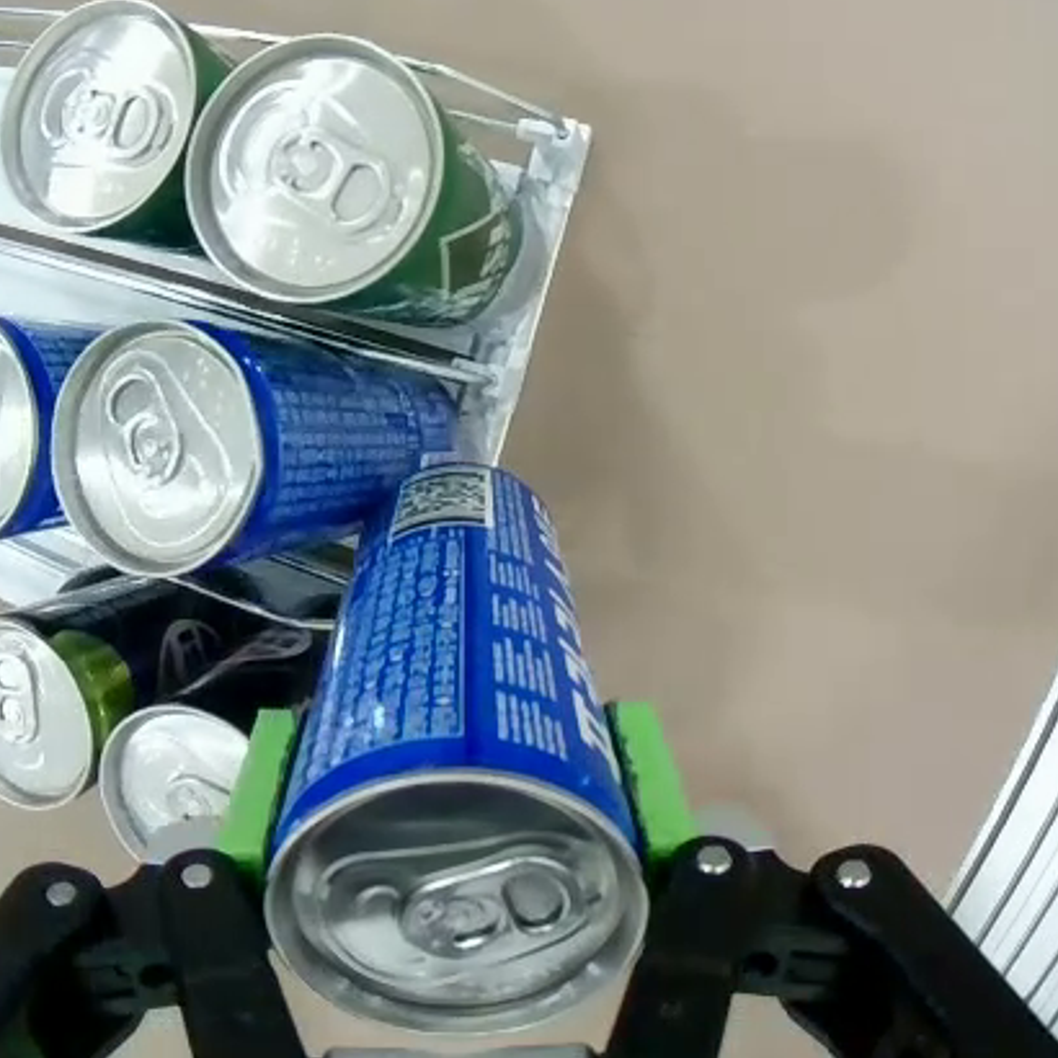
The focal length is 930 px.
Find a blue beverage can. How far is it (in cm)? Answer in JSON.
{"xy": [452, 690], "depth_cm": 11.6}
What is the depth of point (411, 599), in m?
0.144
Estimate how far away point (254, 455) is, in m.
0.170
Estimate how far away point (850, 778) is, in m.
0.295
